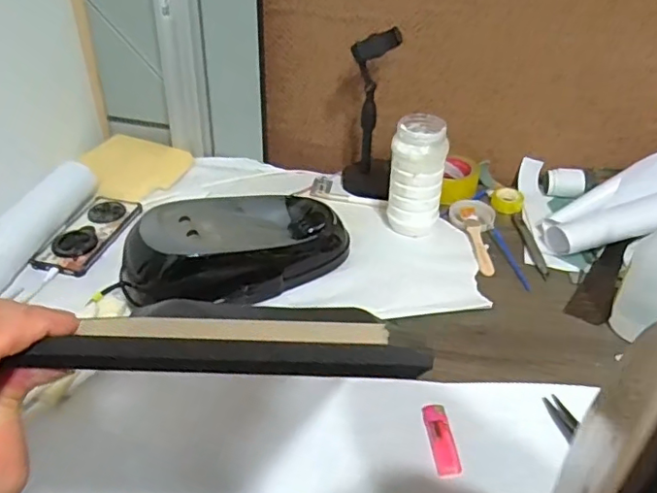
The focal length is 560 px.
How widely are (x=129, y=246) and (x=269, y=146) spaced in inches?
15.95

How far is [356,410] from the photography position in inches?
23.32

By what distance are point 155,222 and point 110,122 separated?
41.3 centimetres

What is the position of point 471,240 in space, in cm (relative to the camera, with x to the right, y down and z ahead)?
(21.3, -0.9, 82.1)

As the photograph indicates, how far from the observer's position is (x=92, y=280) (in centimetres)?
76.8

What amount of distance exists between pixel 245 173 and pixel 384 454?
58.5 cm

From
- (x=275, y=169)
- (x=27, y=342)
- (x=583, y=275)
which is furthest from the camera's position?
(x=275, y=169)

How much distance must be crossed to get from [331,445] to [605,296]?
16.32 inches

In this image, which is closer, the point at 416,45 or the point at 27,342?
the point at 27,342

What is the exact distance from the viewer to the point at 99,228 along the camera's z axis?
0.829 meters

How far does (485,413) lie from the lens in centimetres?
57.7

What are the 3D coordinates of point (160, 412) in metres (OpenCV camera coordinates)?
(-0.172, 0.171, 0.582)

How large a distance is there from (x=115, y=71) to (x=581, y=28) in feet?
2.514

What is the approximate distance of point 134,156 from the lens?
0.957 metres

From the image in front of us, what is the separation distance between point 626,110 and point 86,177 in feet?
2.816

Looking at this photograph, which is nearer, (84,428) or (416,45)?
(84,428)

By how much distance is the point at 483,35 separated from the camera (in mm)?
854

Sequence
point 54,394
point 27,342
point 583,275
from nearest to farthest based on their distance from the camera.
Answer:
point 27,342 < point 54,394 < point 583,275

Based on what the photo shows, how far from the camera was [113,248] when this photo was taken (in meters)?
0.803

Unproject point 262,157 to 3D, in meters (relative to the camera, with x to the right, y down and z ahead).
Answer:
(-0.114, -0.155, 0.980)

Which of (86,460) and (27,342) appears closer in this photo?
(27,342)

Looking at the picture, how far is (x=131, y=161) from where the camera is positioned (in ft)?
3.117

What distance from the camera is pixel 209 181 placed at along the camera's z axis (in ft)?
3.134
